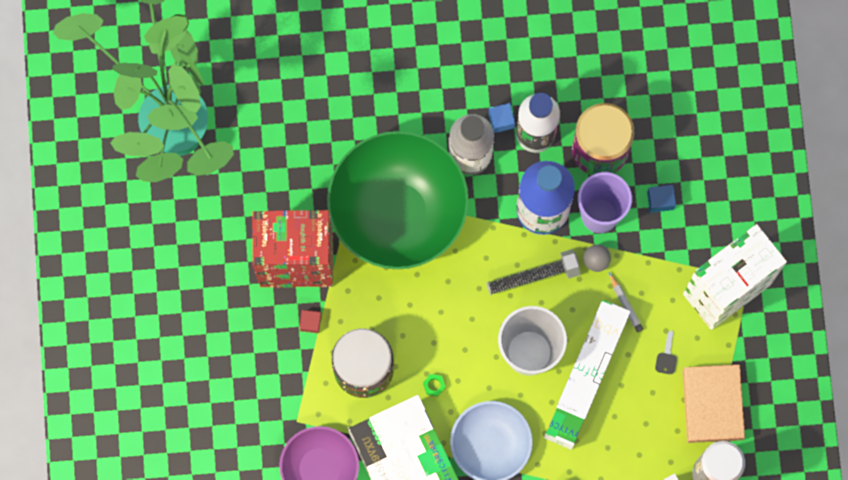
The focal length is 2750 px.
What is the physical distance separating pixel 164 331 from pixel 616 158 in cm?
62.3

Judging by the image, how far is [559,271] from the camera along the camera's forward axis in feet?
11.62

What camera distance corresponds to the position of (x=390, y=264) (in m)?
3.52

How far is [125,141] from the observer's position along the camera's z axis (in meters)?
3.39

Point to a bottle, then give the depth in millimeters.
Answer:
(545, 197), 3418 millimeters

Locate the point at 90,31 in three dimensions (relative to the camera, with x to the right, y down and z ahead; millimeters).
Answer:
(-422, -264, 3483)

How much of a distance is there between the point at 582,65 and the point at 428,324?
40.0 cm

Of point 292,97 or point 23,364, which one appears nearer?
point 292,97

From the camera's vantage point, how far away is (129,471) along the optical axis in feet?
11.53

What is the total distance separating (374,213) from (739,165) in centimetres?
48.1

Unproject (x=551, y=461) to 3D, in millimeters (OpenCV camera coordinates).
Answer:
(163, 283, 3516)

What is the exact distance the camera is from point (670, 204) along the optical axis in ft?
11.65

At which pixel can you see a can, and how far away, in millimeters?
(602,139), 3485 millimeters

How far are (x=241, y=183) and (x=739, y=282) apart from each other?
670 mm

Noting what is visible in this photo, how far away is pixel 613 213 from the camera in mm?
3575

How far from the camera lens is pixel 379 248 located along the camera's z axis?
3.56 metres

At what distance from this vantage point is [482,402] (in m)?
3.50

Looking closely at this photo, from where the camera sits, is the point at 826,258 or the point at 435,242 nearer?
the point at 435,242
